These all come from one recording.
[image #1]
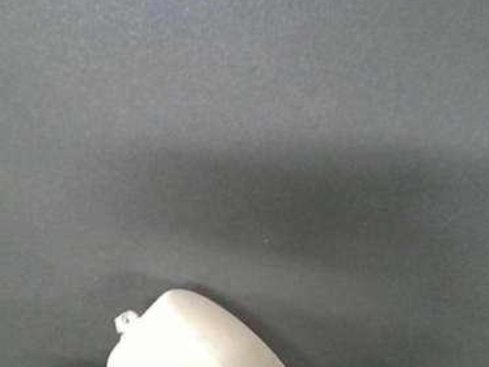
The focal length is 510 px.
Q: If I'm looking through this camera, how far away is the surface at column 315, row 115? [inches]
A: 6
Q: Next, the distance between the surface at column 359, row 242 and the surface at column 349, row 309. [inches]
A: 1
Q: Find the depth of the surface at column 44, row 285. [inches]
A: 7
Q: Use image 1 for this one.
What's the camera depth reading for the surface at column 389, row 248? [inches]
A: 7
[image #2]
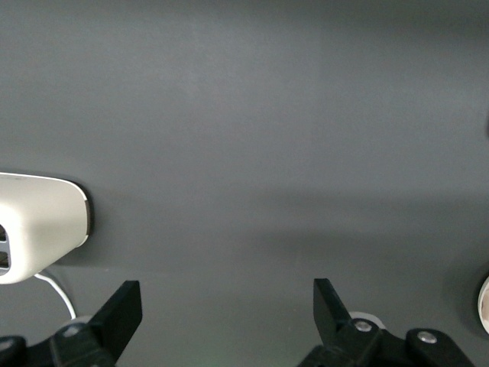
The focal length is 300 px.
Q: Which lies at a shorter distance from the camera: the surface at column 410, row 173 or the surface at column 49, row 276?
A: surface at column 410, row 173
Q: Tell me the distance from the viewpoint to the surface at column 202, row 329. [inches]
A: 24
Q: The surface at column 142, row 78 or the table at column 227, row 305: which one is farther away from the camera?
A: table at column 227, row 305
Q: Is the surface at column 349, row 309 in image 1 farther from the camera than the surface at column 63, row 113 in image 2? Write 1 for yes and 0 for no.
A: 0
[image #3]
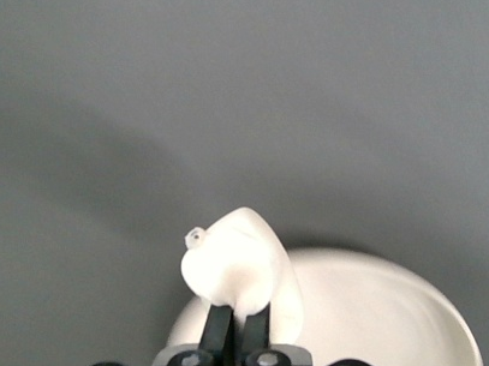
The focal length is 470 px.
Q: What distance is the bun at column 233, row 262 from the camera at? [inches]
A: 6
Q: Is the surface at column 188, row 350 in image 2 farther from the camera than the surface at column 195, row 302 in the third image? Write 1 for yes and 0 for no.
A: 1
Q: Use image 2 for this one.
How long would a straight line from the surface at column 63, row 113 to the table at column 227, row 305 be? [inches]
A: 19
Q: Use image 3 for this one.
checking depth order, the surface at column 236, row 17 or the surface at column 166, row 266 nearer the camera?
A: surface at column 236, row 17
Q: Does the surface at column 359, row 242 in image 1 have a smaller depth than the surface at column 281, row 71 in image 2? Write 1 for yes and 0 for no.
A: 1
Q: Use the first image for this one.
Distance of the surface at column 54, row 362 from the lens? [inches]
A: 7
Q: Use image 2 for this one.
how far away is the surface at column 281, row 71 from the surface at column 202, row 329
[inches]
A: 21
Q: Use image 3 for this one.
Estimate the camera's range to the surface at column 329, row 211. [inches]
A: 11
